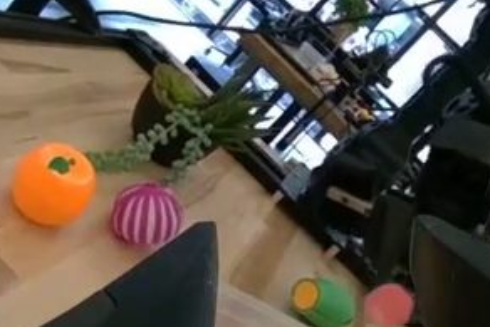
A gripper closing on the striped ball needs an opening of about 2 in.
In this image, the depth of the striped ball is roughly 16 in.
Edge to edge, the toy orange spans 2 in.
